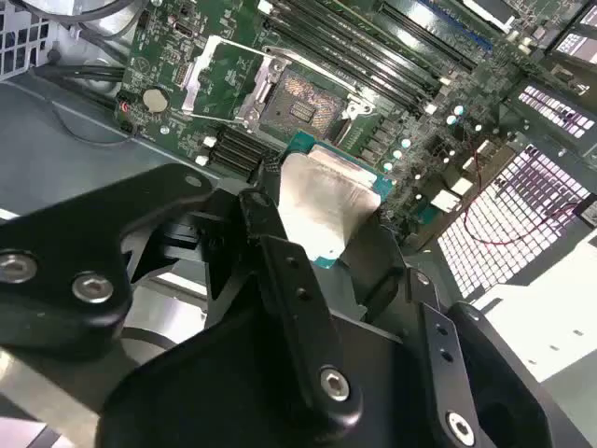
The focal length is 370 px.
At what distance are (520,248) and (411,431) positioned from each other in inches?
9.20

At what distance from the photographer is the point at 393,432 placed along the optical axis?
0.218ft

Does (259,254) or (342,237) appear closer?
(259,254)

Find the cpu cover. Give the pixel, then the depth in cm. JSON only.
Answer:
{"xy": [225, 79], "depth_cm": 30.2}

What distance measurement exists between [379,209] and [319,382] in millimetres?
99

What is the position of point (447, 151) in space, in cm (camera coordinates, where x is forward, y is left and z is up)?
(33.0, -13.5, 6.3)

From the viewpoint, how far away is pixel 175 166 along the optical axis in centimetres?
10.5

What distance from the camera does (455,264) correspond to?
31.0cm

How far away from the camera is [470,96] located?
0.305 m

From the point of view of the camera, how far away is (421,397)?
7.3cm

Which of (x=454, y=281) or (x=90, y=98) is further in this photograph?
(x=90, y=98)

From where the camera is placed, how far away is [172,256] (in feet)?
0.331

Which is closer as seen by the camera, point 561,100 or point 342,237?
point 342,237

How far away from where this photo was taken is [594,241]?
210mm

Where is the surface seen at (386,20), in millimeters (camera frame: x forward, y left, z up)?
(271, -66, 149)

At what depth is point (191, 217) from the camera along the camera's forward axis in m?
0.100

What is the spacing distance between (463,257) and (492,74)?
0.490 feet

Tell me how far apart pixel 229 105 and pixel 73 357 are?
284 mm
